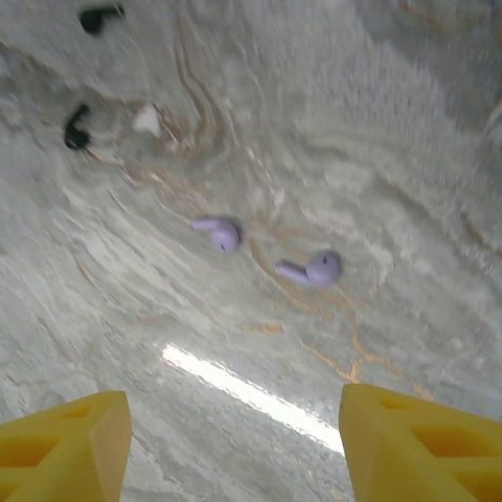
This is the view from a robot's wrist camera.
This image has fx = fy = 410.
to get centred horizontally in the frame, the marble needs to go left.
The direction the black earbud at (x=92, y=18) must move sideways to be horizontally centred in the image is right.
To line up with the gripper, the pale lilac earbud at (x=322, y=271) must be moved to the left in this image.
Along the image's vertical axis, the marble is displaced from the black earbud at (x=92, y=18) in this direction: down.
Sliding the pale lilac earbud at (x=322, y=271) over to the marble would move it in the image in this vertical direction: up.
